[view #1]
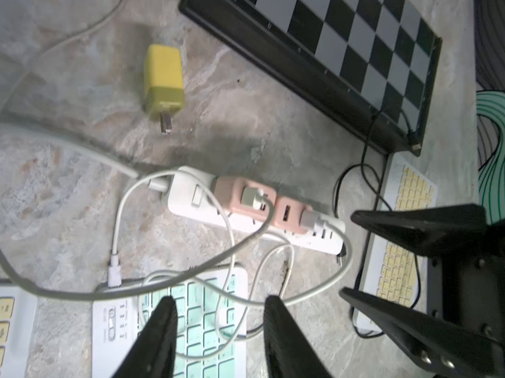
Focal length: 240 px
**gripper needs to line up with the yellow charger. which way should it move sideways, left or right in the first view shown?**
left

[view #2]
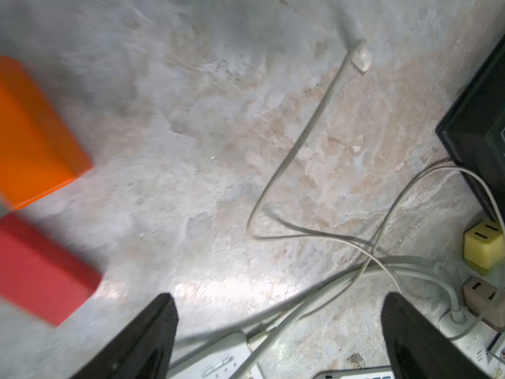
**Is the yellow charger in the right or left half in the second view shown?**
right

